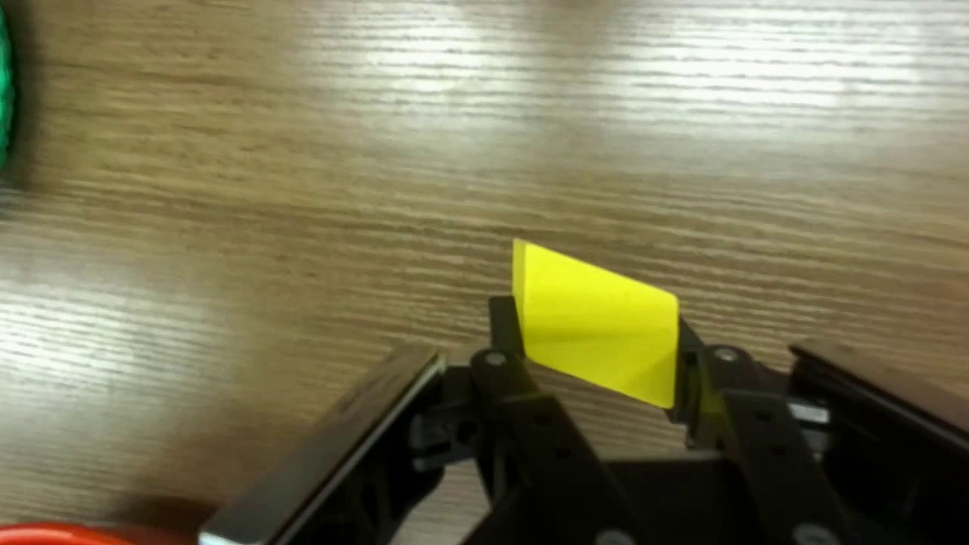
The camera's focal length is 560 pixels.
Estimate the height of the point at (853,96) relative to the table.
0.0 centimeters
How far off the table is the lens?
20.4 centimeters
